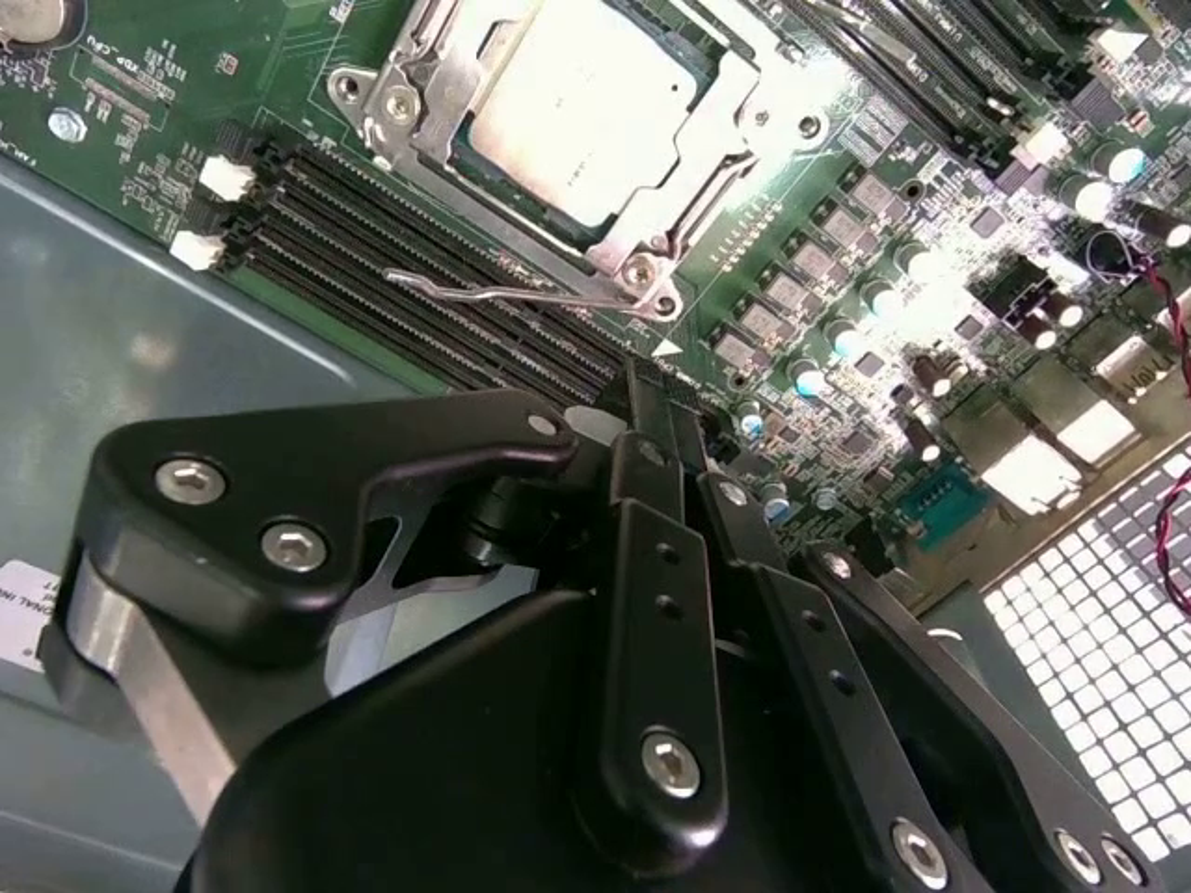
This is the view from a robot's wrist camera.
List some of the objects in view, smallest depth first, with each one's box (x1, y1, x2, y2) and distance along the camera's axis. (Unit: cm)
1. black RAM slot: [862, 0, 1016, 128], 16.6 cm
2. black RAM slot: [783, 0, 970, 160], 17.2 cm
3. cylindrical capacitor: [1091, 141, 1148, 184], 17.2 cm
4. cylindrical capacitor: [1059, 175, 1115, 223], 17.7 cm
5. cylindrical capacitor: [1120, 201, 1191, 249], 17.7 cm
6. white perforated metal grille: [984, 454, 1191, 860], 17.8 cm
7. cylindrical capacitor: [895, 242, 947, 285], 18.5 cm
8. cylindrical capacitor: [1038, 290, 1087, 329], 18.8 cm
9. cylindrical capacitor: [863, 279, 904, 318], 19.0 cm
10. black RAM slot: [274, 190, 610, 391], 19.1 cm
11. cylindrical capacitor: [1018, 314, 1057, 350], 19.3 cm
12. cylindrical capacitor: [824, 318, 863, 359], 19.6 cm
13. green motherboard: [0, 0, 1191, 558], 20.1 cm
14. black RAM slot: [244, 246, 501, 389], 20.2 cm
15. black RAM slot: [259, 220, 599, 398], 20.2 cm
16. cylindrical capacitor: [787, 357, 828, 398], 20.3 cm
17. cylindrical capacitor: [912, 355, 953, 398], 20.4 cm
18. cylindrical capacitor: [735, 400, 765, 439], 21.2 cm
19. cylindrical capacitor: [901, 417, 942, 463], 21.5 cm
20. cylindrical capacitor: [759, 484, 791, 525], 22.7 cm

